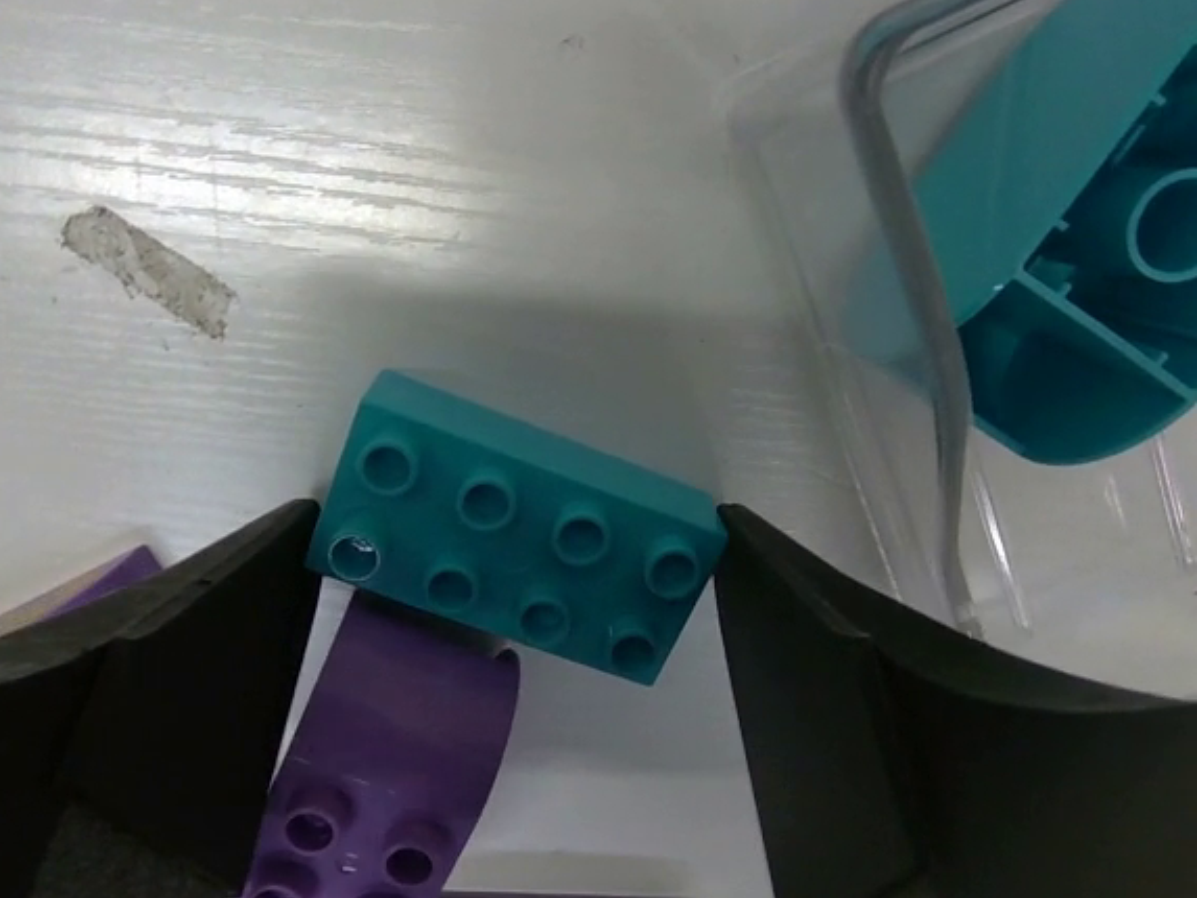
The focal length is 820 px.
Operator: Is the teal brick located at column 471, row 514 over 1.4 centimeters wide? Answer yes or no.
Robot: yes
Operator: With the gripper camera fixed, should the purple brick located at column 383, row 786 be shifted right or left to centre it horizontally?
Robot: right
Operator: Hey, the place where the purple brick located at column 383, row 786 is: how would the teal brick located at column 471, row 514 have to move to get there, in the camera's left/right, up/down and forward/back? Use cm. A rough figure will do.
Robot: 1 to the left; 4 down; 0 back
